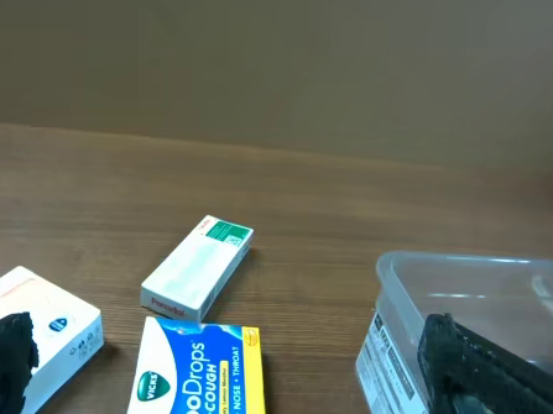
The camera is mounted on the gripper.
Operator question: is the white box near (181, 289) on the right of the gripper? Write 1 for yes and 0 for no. 0
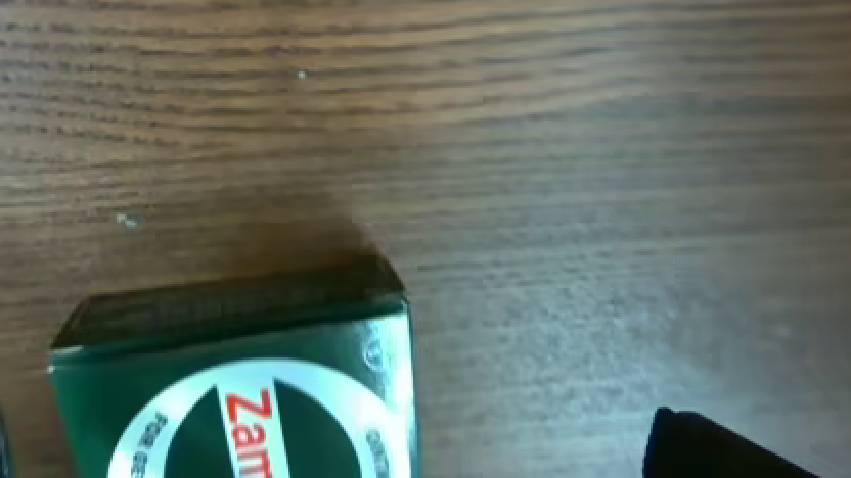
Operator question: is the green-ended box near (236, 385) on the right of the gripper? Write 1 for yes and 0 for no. 0
